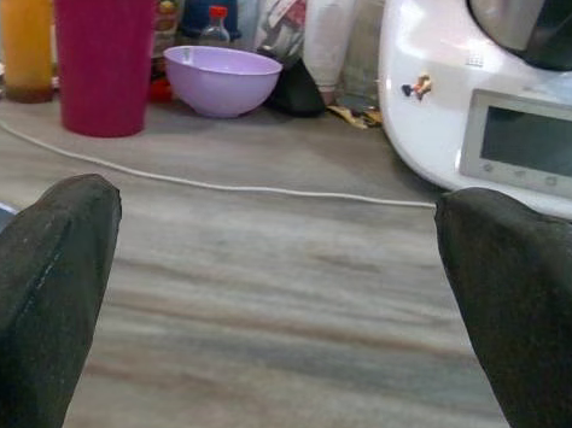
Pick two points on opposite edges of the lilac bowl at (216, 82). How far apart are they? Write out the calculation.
True span ≈ 11.8 cm
Endpoints: (168, 77), (273, 88)
Apparent span = √((273 - 168)² + (88 - 77)²) = 106 px
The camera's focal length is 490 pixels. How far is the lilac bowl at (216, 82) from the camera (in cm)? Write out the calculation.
Distance from the camera = focal length × true span / apparent span = 490 × 11.8 / 106 = 54.5 cm
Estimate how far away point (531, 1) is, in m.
0.415
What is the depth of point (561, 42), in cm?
40.2
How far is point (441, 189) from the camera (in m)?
0.443
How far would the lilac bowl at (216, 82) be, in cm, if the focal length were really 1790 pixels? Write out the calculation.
Distance from the camera = focal length × true span / apparent span = 1790 × 11.8 / 106 = 199.3 cm
